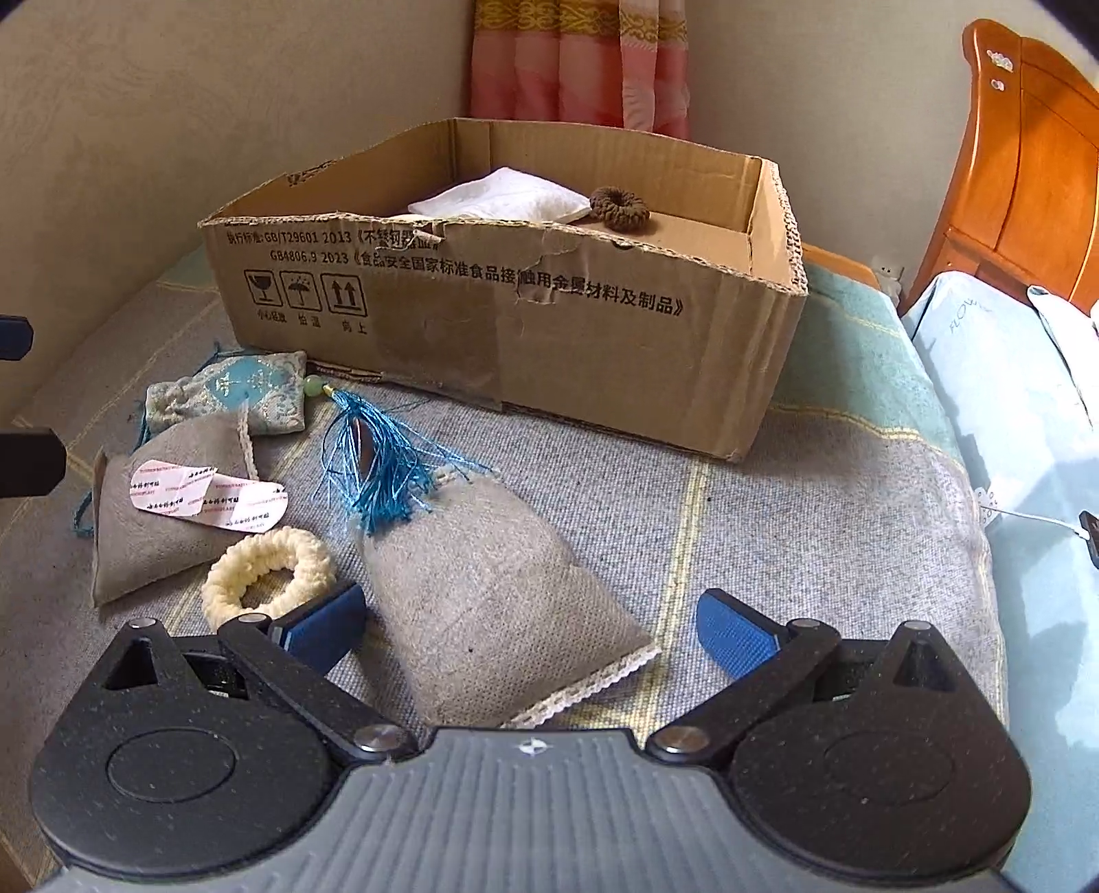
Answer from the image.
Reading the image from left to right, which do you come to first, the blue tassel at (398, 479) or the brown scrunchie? The blue tassel.
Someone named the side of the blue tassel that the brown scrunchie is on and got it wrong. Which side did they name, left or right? Left.
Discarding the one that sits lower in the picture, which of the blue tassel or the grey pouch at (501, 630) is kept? The blue tassel.
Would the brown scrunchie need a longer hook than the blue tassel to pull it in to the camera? Yes.
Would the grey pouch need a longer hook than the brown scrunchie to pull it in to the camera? No.
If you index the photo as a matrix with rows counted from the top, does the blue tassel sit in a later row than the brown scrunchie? Yes.
